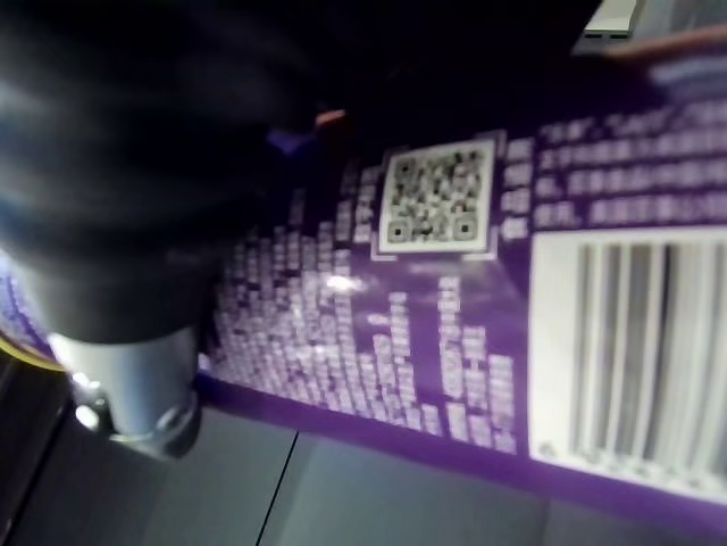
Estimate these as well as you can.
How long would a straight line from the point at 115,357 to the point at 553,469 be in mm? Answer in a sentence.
The Euclidean distance from the point at 115,357 to the point at 553,469 measures 78mm.
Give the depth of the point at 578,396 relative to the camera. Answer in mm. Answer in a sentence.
The camera is separated from the point at 578,396 by 49mm.
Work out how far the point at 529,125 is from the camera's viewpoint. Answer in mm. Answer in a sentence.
Seen from the camera, the point at 529,125 lies at a depth of 52mm.
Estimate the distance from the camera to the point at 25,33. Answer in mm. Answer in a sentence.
The distance from the camera to the point at 25,33 is 36mm.
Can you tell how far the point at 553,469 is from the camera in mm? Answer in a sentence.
Seen from the camera, the point at 553,469 lies at a depth of 54mm.
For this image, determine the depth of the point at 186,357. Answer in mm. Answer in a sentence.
Seen from the camera, the point at 186,357 lies at a depth of 73mm.
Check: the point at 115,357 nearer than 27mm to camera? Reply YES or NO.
NO
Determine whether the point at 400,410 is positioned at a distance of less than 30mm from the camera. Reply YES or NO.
NO
